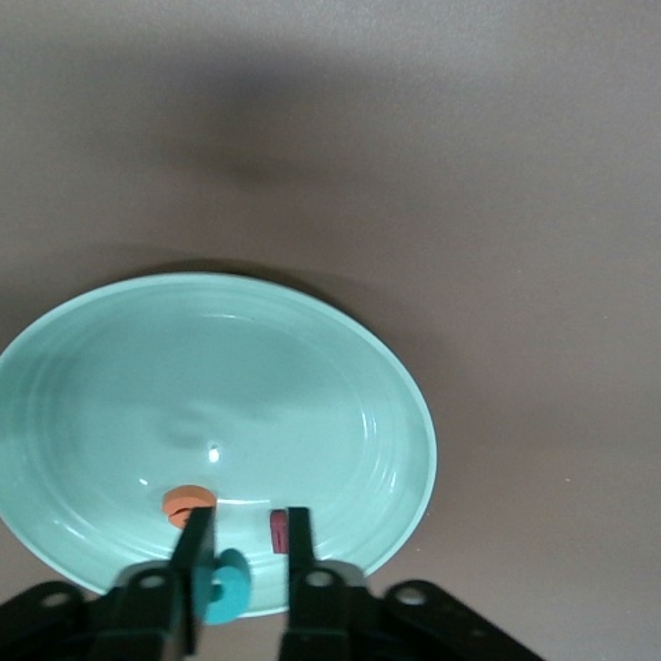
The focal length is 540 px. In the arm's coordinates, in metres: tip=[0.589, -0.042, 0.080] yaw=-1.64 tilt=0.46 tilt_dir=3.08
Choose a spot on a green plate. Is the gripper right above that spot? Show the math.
Green plate: pixel (251, 387)
Where the gripper would land: (255, 387)
Offset right in the picture ~ -0.002 m
Offset up in the picture ~ 0.001 m
Picture right, in the arm's axes = (cos(yaw), sin(yaw)) = (cos(-1.64), sin(-1.64)) = (-0.069, -0.998)
Picture up, in the arm's axes = (-sin(yaw), cos(yaw)) = (0.998, -0.069)
Move = offset right * picture right + offset up * picture up = -0.002 * (-0.069, -0.998) + 0.001 * (0.998, -0.069) = (0.001, 0.002) m
New position = tip + move = (0.589, -0.042) + (0.001, 0.002) = (0.590, -0.040) m
Distance to move = sqrt(0.001**2 + 0.002**2) = 0.002 m
Lined up (within 0.02 m)? 0.002 < 0.02, so yes
